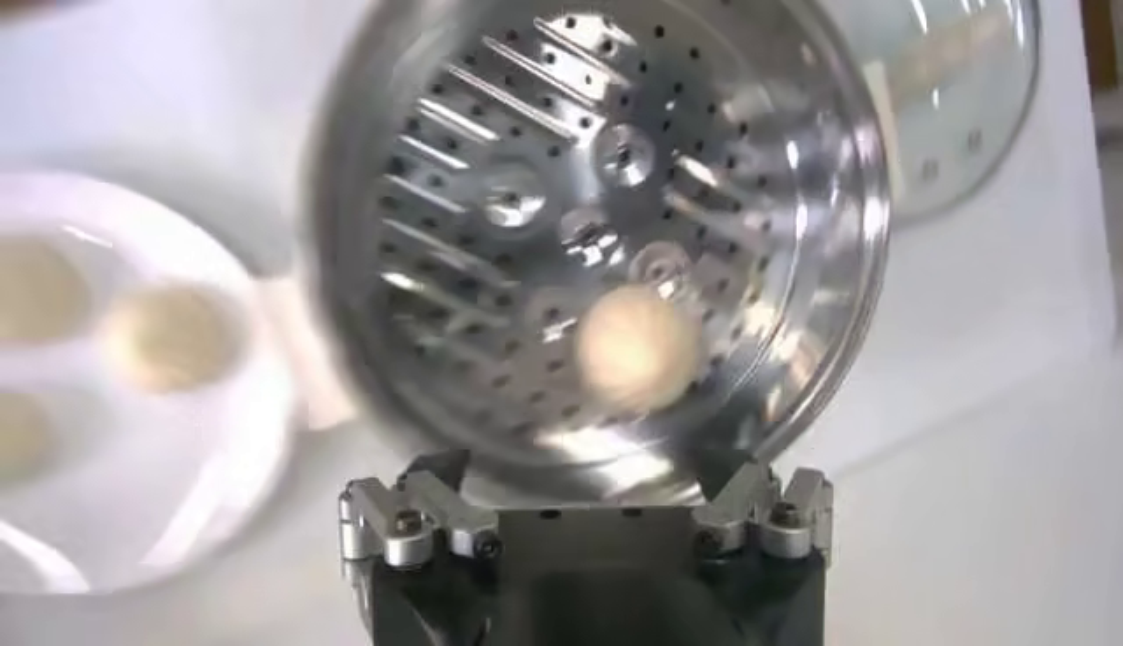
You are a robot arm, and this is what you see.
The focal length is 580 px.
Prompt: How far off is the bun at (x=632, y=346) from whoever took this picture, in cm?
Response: about 33.6cm

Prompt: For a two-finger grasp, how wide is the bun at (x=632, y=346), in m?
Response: about 0.076m

